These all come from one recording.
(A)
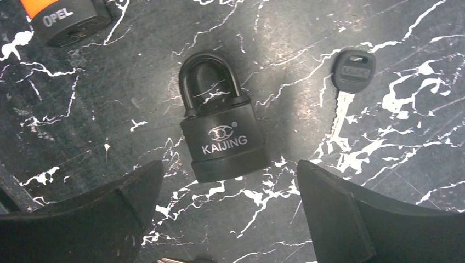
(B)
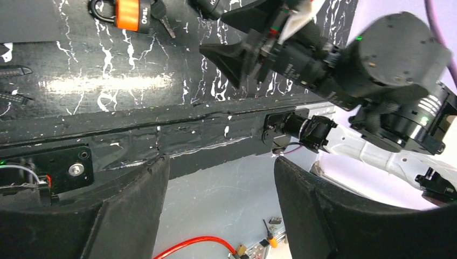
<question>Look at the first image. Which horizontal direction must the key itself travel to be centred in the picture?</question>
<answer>left</answer>
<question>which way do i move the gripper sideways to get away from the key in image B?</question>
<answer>right</answer>
